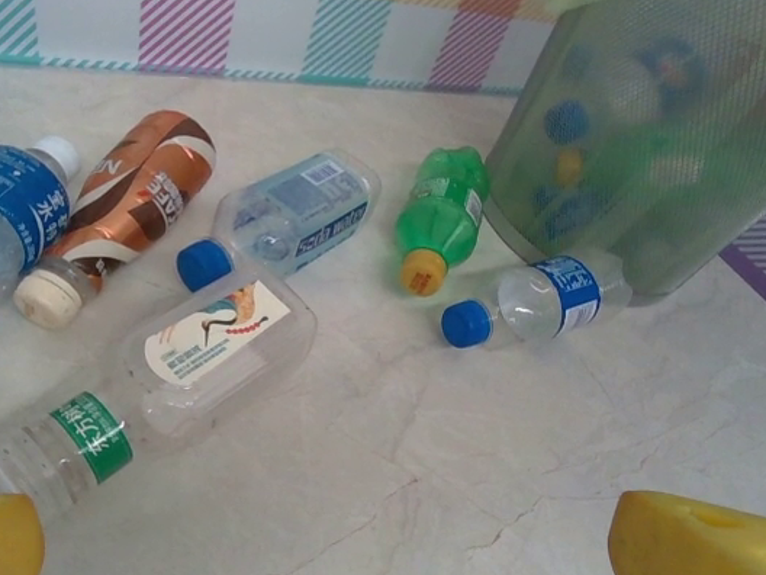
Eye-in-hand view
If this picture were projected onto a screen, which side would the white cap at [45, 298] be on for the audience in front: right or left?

left

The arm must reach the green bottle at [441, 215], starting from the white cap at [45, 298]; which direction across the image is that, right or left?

right

